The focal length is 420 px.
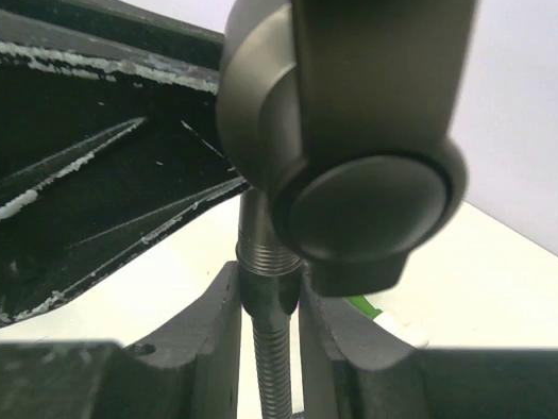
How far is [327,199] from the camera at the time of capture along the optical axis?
5.5 cm

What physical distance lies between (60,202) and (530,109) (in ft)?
2.084

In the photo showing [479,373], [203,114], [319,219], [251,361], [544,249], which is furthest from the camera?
[544,249]

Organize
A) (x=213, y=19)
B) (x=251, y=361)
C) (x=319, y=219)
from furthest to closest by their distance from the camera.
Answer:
(x=213, y=19), (x=251, y=361), (x=319, y=219)

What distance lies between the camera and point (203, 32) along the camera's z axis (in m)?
0.090

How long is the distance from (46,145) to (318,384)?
70mm

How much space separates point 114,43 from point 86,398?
6.3 cm

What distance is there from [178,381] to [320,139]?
3.3 centimetres

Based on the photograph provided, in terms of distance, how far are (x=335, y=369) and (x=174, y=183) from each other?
2.00 inches

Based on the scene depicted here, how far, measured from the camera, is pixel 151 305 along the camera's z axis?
0.540 m

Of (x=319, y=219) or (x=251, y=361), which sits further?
(x=251, y=361)

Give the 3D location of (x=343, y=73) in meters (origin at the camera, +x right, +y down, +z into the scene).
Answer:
(0.007, -0.014, 0.044)

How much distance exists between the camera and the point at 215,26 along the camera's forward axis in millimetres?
804

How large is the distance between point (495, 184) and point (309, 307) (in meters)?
0.646

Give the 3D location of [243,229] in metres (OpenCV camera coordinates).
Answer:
(-0.010, 0.005, 0.115)

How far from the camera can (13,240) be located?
0.277 ft

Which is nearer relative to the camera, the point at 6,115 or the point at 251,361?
the point at 6,115

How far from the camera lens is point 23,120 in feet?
0.238

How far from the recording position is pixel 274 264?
0.385 feet

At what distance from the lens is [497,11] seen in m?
0.549

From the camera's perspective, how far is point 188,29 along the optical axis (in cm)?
8.8

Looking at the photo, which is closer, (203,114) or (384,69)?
(384,69)

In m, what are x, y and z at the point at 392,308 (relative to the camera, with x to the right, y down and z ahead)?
(0.152, 0.132, 0.549)
